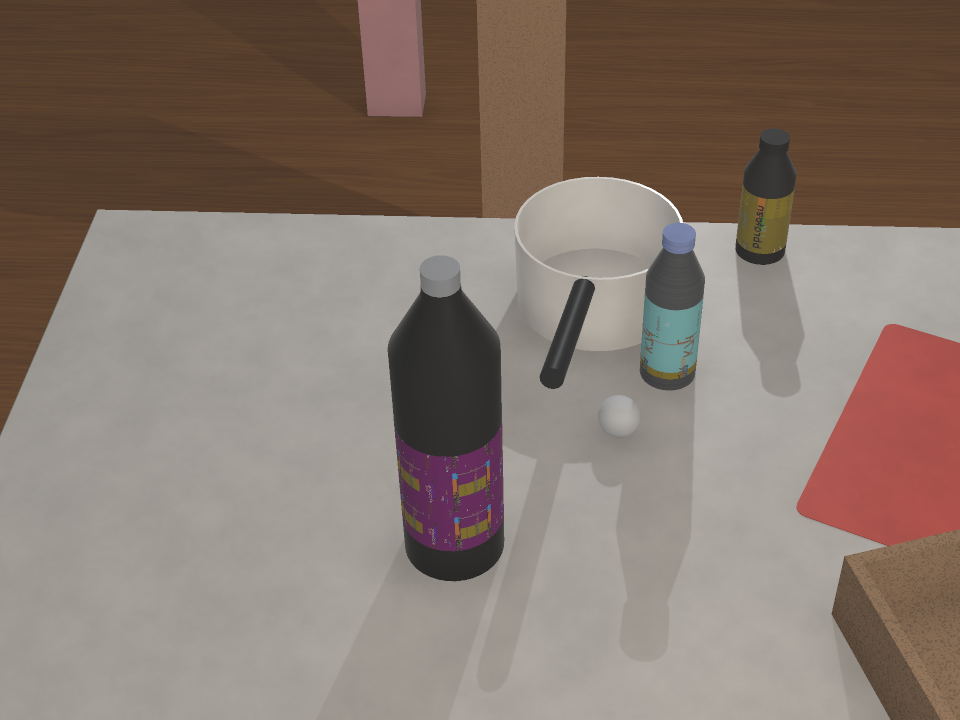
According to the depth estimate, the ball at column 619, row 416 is 4.5 feet from the camera.
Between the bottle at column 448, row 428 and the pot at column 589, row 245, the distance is 1.7 feet.
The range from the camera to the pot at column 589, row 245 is 5.2 feet.
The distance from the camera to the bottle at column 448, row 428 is 3.7 feet.
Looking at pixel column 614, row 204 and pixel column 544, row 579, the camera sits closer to pixel column 544, row 579.
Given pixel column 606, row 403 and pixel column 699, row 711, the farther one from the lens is pixel column 606, row 403.
